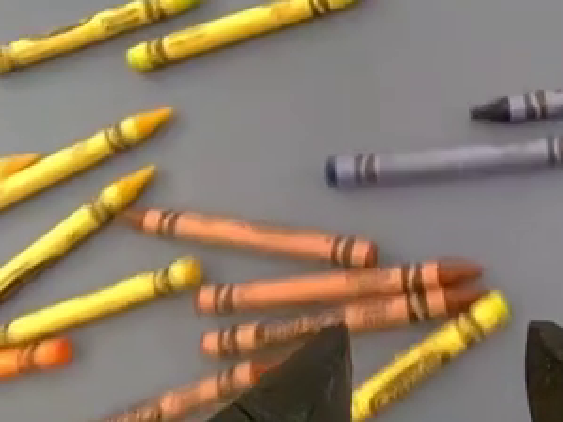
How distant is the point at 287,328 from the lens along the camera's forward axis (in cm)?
19.1

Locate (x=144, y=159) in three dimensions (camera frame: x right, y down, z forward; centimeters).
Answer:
(-4.7, -1.8, 22.9)

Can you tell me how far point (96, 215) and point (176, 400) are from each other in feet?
0.23

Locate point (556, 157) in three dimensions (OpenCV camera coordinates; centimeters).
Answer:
(8.5, -1.7, 17.9)

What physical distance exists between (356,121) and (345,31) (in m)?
0.03

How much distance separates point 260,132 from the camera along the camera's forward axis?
0.22 metres

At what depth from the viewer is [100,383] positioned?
21.2cm

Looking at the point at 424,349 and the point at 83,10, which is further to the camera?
the point at 83,10

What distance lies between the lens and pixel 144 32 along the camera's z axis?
24.3 centimetres

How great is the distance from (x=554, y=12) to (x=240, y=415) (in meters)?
0.18

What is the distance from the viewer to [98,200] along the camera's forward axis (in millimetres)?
223

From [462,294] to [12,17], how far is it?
20.6cm

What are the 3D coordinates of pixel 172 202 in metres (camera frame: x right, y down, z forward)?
(-0.037, -0.003, 0.221)

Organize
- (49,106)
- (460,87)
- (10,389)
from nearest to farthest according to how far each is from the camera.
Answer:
(460,87), (10,389), (49,106)

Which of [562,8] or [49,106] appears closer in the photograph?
[562,8]

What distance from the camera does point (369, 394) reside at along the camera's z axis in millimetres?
177

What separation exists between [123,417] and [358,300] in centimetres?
8.4

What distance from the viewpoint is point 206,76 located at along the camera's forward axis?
9.06 inches

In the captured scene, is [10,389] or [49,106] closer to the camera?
[10,389]

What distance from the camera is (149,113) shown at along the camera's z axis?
0.23 meters

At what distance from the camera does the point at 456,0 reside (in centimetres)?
20.7

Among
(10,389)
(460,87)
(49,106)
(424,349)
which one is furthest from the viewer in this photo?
(49,106)

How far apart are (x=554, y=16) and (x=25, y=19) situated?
0.656 ft
